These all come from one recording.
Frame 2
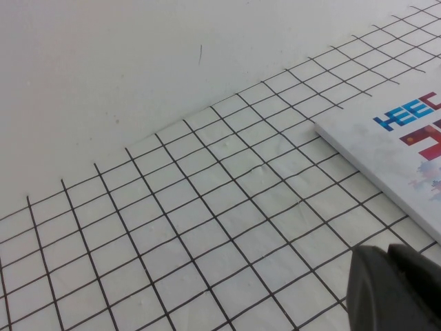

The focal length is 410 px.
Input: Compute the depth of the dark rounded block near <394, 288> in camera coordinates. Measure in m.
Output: roughly 0.086 m
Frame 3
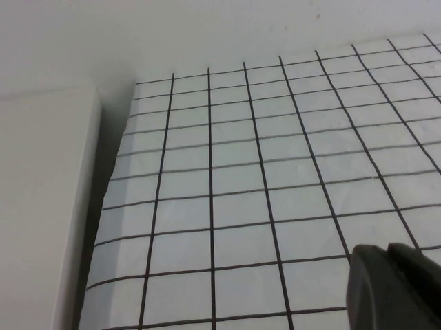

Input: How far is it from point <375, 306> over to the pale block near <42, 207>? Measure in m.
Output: roughly 0.362 m
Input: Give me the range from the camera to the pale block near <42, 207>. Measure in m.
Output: roughly 0.387 m
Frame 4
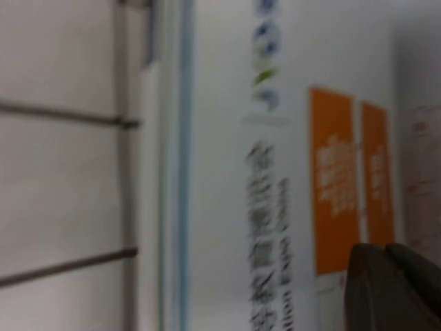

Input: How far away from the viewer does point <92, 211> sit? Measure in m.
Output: roughly 0.144 m
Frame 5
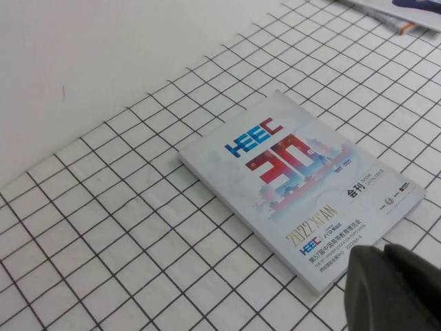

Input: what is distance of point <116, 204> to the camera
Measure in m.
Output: roughly 0.600 m
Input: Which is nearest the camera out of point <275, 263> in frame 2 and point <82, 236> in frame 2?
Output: point <275, 263> in frame 2
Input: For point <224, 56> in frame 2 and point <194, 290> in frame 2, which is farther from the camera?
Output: point <224, 56> in frame 2
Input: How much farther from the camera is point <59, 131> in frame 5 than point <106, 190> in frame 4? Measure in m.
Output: 0.497 m
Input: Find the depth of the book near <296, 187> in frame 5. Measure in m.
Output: roughly 0.590 m
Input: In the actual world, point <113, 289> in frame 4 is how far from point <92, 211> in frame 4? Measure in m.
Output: roughly 0.029 m
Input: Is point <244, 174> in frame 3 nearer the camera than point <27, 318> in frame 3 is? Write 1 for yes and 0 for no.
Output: 0
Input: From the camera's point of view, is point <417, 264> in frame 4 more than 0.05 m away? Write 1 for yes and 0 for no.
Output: 1
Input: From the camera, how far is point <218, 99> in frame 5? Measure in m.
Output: roughly 0.732 m
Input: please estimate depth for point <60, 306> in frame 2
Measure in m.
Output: roughly 0.440 m
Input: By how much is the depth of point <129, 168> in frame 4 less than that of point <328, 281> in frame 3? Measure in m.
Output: 0.129 m
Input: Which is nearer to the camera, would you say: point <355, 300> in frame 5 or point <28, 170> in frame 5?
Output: point <355, 300> in frame 5
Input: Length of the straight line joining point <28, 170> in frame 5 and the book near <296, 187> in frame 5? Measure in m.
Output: roughly 0.406 m
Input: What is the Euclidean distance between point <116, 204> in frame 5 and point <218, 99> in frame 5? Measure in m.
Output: roughly 0.264 m
